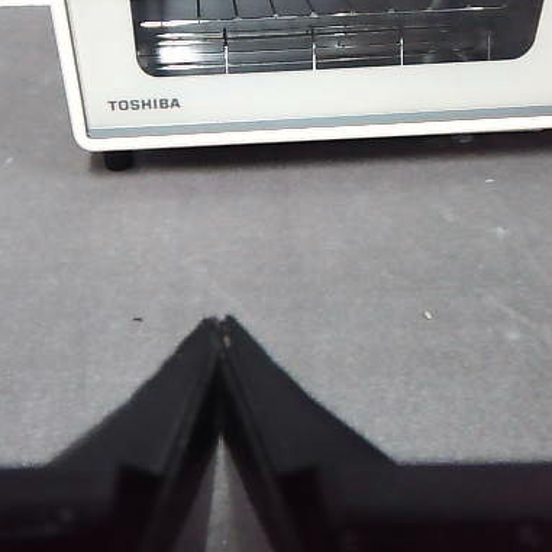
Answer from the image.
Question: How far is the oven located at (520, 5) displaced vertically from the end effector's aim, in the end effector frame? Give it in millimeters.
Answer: up by 47

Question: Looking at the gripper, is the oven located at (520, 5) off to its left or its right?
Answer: right

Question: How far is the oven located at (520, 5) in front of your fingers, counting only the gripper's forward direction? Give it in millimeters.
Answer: 267

